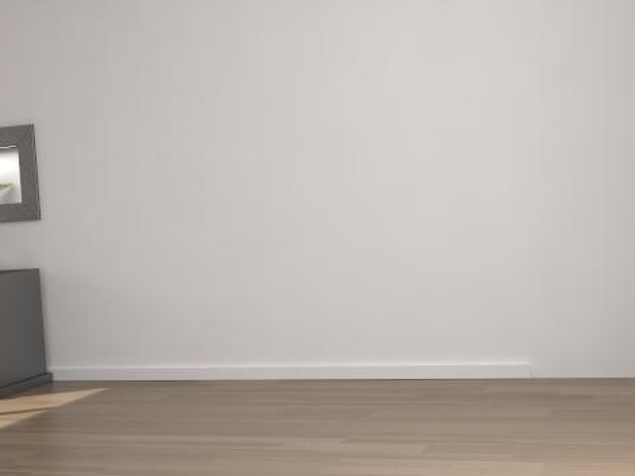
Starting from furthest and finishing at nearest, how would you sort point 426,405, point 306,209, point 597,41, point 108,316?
point 108,316 → point 306,209 → point 597,41 → point 426,405

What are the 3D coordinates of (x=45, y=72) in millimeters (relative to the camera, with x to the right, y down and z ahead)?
(-1435, -875, 6198)

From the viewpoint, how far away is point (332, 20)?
18.6 ft

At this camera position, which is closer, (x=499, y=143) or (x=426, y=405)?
(x=426, y=405)

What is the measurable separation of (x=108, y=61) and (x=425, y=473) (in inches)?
123

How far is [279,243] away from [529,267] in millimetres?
1193

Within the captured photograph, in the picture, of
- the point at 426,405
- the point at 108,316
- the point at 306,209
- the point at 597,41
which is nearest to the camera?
the point at 426,405

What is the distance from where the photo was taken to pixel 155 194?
19.8ft

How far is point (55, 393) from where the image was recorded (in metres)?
5.87

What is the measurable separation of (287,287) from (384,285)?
486 mm

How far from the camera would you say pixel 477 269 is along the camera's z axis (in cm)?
554

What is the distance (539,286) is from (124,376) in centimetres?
216

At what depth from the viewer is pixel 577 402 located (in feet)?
15.9

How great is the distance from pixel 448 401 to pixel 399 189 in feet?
3.57

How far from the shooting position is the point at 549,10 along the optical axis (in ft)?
17.6

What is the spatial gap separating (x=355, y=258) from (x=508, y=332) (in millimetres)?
787

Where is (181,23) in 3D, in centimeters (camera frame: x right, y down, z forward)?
(-68, -107, 593)

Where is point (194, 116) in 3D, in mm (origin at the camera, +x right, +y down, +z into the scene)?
(-614, -607, 5942)

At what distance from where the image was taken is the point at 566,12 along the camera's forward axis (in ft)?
17.5

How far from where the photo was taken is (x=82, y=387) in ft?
19.6

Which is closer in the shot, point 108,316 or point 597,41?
point 597,41

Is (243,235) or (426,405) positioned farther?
(243,235)

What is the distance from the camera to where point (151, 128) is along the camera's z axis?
6.02 metres
